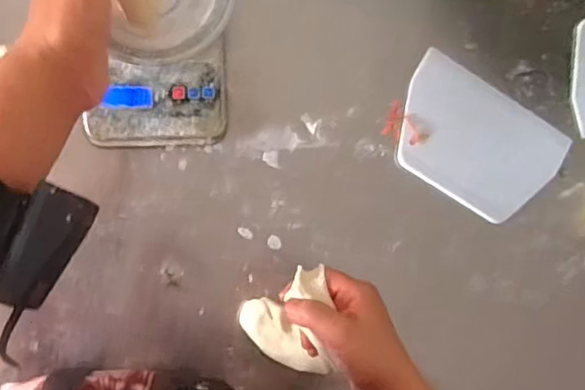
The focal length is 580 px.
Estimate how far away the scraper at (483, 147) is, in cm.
63.3
